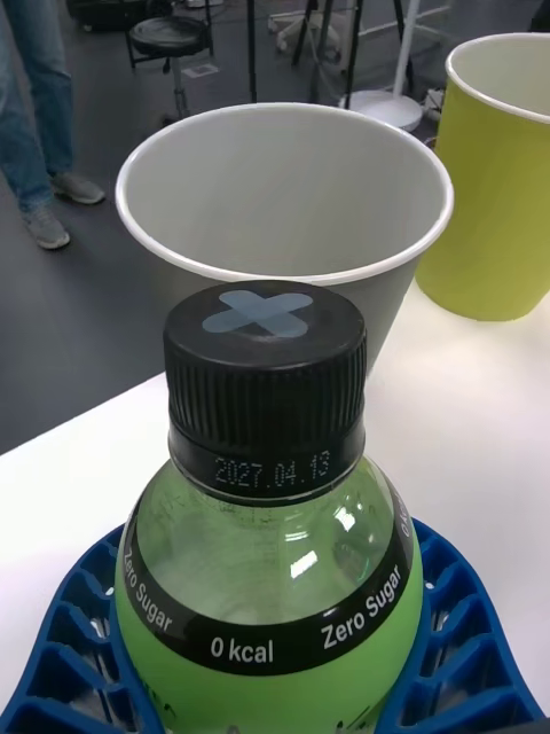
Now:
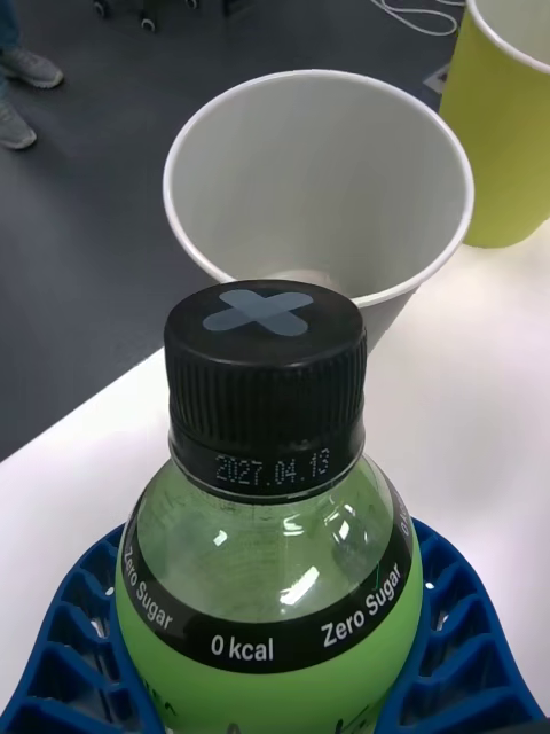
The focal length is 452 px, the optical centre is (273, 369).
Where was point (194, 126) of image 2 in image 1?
[168, 137]
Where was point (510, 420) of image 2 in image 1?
[520, 503]
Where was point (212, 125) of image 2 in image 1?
[189, 143]
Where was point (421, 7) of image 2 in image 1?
hidden
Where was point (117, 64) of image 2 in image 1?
hidden
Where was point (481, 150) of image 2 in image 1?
[471, 210]
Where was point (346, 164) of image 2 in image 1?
[329, 206]
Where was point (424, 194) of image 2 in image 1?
[406, 223]
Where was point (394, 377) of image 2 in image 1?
[381, 445]
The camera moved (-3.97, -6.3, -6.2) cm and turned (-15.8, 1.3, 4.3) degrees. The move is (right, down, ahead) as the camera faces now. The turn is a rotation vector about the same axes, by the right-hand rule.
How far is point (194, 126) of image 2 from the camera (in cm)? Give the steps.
Same point in image 1: (168, 137)
Lens distortion: small
Without the rotation = (168, 137) rotated by (15.8, -1.3, -4.3) degrees = (107, -42)
Disparity in y = -42 - 126 = -168 px
Pixels from centre = -42 - 369 = -411 px
Depth = (focal length * move down - pixels from centre * move ahead) / disparity = (452 * (-6.3) - (-411) * (-6.2)) / (-168) = (-2847.6 - 2548.2) / (-168) = -5395.8 / (-168) = 32.1 cm
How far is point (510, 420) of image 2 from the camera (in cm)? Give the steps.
Same point in image 1: (520, 503)
Lens distortion: small
Without the rotation = (520, 503) rotated by (15.8, -1.3, -4.3) degrees = (503, 357)
Disparity in y = 357 - 420 = -63 px
Pixels from centre = 357 - 369 = -12 px
Depth = (focal length * move down - pixels from centre * move ahead) / disparity = (452 * (-6.3) - (-12) * (-6.2)) / (-63) = (-2847.6 - 74.4) / (-63) = -2922 / (-63) = 46.4 cm
